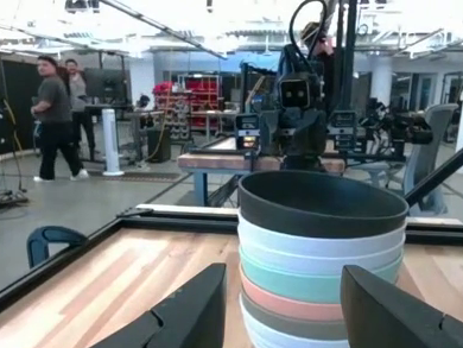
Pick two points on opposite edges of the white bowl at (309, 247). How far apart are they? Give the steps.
Actual size ≈ 13.1 cm
Edge pixels: (237, 233), (397, 244)
Size in the image = √((397 − 237)² + (244 − 233)²) = 160 px
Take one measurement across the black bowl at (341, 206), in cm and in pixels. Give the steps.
Actual size ≈ 14.1 cm
Edge pixels: (240, 198), (406, 212)
Size in the image = √((406 − 240)² + (212 − 198)²) = 167 px
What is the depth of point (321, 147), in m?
0.582
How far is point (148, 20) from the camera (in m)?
4.968
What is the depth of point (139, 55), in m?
5.227
